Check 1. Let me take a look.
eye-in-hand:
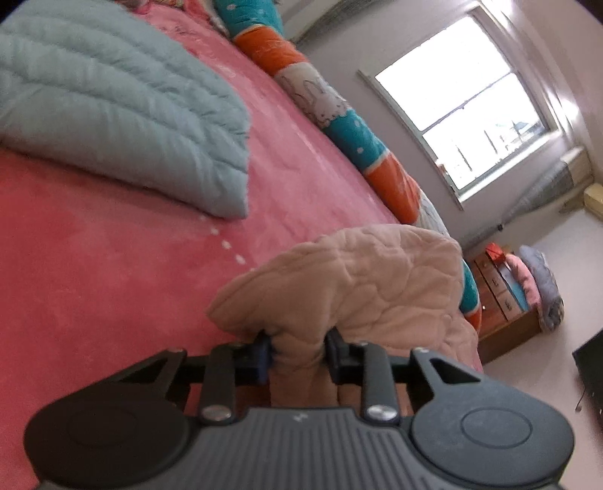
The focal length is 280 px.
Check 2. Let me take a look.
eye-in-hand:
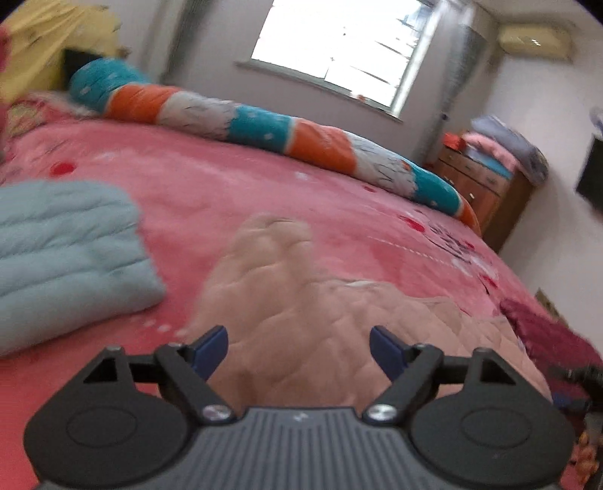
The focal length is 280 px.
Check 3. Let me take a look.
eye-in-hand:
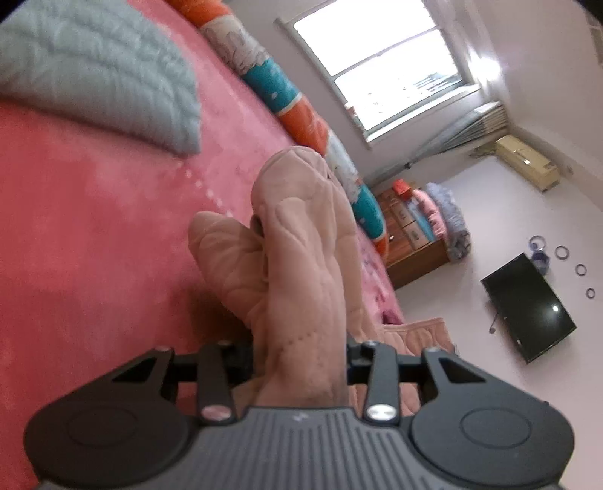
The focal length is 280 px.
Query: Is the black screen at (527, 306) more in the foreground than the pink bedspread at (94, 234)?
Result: No
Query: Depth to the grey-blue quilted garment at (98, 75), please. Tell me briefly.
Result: 0.137 m.
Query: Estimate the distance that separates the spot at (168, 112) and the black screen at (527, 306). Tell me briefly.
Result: It's about 1.911 m.
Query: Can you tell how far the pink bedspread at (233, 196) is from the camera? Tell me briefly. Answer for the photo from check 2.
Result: Approximately 0.494 m.
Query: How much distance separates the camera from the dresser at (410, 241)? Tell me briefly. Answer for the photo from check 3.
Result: The camera is 1.956 m from the dresser at (410, 241).
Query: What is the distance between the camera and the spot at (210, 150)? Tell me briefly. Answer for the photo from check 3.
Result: 0.337 m or so.
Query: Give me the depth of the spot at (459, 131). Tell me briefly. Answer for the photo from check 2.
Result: Somewhere near 1.914 m.
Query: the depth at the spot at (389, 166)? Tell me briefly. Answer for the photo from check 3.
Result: Estimated at 2.512 m.
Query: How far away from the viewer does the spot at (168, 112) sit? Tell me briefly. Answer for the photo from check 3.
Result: 0.223 m.
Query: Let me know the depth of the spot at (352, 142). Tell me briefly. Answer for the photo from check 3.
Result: Approximately 2.372 m.
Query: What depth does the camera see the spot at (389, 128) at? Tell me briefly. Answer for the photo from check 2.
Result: The depth is 2.132 m.
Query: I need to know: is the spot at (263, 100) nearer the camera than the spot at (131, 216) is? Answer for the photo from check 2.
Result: No
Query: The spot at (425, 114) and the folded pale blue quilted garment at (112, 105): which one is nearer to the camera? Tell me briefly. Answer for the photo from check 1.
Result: The folded pale blue quilted garment at (112, 105) is the nearer one.
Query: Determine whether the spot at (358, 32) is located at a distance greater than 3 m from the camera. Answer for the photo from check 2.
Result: No
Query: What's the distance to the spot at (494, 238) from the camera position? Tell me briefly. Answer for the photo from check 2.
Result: 1.575 m or so.
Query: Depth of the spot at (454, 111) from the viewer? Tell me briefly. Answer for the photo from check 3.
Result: It's about 2.155 m away.
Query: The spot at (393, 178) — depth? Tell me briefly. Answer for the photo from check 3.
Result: Close to 2.534 m.
